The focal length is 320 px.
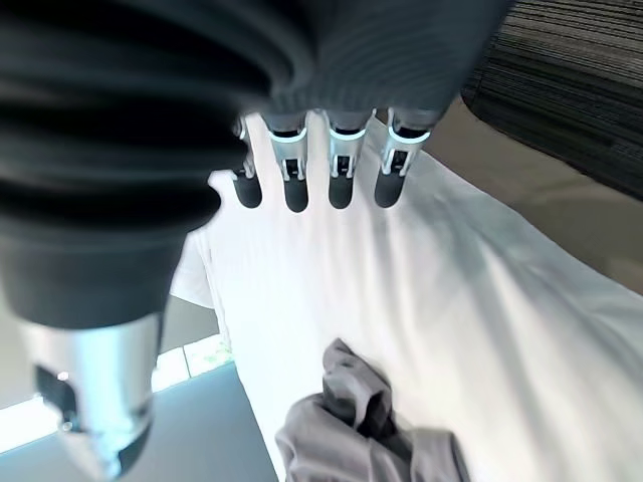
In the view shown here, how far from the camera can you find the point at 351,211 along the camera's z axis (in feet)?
1.066

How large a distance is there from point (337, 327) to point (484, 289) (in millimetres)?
163

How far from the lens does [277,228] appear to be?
0.451 m

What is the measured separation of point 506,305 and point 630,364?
6.9 cm

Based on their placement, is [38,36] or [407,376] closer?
[38,36]

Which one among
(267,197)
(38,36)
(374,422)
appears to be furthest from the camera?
(267,197)

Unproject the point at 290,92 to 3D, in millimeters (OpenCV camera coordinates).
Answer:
(-3, -36, 71)

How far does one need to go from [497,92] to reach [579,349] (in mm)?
691

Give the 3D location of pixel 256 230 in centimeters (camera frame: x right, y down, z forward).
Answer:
(-8.1, -4.2, 51.8)

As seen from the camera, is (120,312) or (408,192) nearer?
(120,312)

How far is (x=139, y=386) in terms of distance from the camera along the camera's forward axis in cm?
7.7

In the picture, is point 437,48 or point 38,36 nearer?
point 38,36

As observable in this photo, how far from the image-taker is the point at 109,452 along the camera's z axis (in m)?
0.083

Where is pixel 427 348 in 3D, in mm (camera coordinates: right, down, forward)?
(97, 74, 254)

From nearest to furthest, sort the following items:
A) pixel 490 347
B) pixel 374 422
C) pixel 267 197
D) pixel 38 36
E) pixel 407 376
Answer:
pixel 38 36 < pixel 490 347 < pixel 407 376 < pixel 374 422 < pixel 267 197

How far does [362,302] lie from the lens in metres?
0.311

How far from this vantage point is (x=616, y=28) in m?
0.514

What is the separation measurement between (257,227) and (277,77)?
461 millimetres

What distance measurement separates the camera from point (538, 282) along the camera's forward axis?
0.752 ft

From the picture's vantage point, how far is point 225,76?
0.053 metres

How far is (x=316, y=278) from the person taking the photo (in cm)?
37.7

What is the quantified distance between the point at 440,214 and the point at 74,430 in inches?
11.12

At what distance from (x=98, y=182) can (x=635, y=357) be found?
0.268 metres
